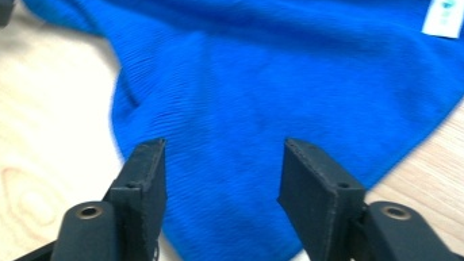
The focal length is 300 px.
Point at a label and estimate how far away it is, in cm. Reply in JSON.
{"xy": [445, 15], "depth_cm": 21.0}
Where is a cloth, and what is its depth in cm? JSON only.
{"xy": [265, 81], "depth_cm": 18.8}
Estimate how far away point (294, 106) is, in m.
0.18
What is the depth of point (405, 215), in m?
0.07
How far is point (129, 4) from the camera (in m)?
0.22
